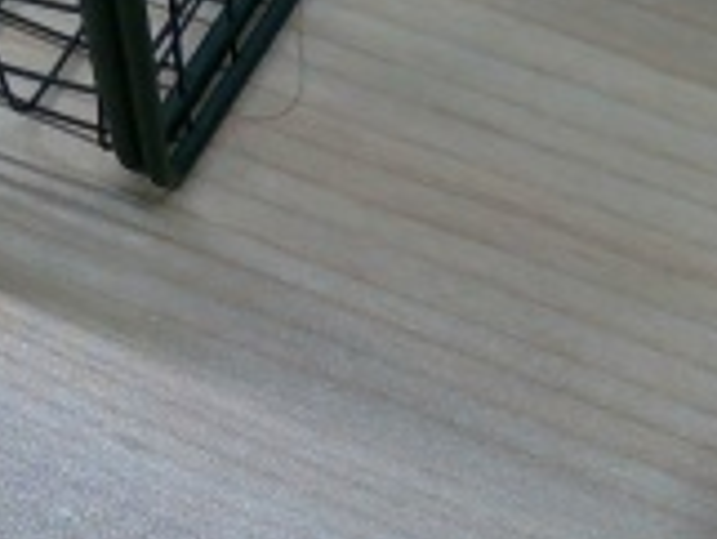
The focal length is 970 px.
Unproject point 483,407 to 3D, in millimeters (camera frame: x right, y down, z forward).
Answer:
(13, 15, 106)

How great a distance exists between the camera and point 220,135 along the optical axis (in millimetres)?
122

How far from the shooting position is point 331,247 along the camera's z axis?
0.377 ft

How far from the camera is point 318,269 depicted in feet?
0.371

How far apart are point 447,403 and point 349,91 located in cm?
4.5

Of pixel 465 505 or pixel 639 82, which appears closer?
pixel 465 505

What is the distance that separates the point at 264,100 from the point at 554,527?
63 millimetres

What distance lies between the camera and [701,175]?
0.125m

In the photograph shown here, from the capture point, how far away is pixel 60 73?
125mm

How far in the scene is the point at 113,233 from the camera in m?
0.113

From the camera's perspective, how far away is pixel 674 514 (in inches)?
3.99

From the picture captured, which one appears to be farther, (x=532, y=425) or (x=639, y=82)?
(x=639, y=82)

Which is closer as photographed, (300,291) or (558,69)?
(300,291)

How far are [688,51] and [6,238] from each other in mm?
91

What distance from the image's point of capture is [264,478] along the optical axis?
99 mm

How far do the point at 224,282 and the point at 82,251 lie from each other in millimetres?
17

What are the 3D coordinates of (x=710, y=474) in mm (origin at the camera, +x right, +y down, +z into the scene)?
(37, 22, 104)

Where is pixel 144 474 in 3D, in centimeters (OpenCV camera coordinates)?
(-2.2, 2.1, 9.8)

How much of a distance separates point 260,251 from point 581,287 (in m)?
0.037

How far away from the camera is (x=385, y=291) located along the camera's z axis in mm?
112

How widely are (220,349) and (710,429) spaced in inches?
2.11
